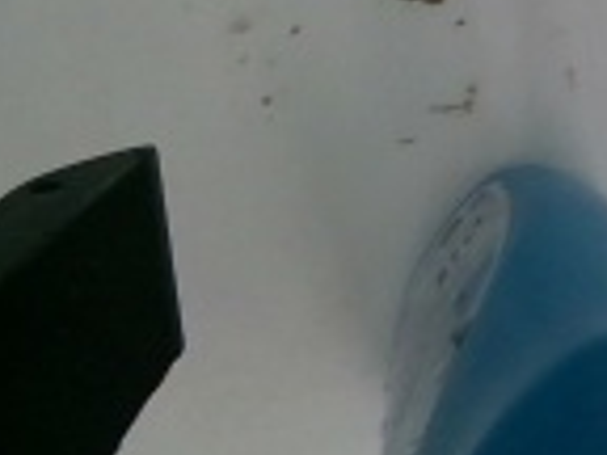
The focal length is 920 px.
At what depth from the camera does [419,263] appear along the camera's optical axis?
0.276m

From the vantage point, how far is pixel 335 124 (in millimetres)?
270

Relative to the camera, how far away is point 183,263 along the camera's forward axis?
284 mm

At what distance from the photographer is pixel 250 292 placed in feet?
0.936

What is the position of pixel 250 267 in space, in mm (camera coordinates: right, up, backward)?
(-14, -11, -283)

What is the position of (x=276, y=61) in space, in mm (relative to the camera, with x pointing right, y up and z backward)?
(-7, 48, -268)

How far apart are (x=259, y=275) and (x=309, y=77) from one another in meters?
0.061

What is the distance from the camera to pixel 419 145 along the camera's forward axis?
0.878 ft

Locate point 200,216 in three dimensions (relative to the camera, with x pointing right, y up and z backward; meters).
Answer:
(-0.028, 0.004, -0.282)

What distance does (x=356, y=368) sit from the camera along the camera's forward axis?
287mm

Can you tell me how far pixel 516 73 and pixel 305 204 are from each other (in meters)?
0.072

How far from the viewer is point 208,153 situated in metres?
0.277

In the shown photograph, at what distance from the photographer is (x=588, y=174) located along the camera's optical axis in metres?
0.262

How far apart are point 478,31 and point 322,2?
0.045 m

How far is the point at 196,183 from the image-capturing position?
28.0 cm
